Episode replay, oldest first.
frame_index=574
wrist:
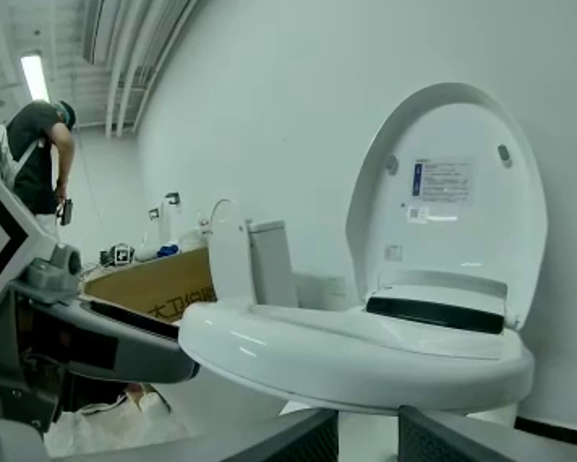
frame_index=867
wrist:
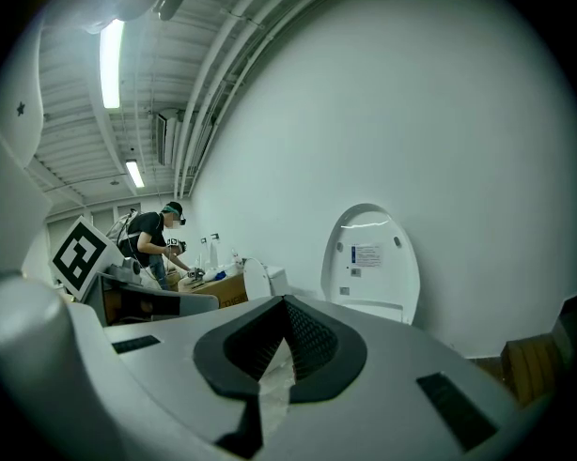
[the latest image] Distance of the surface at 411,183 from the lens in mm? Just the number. 480
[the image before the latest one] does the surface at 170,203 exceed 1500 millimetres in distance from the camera Yes
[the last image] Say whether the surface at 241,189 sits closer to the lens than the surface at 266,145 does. No
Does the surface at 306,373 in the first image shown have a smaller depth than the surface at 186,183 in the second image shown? Yes
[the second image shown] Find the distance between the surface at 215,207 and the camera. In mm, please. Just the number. 2227
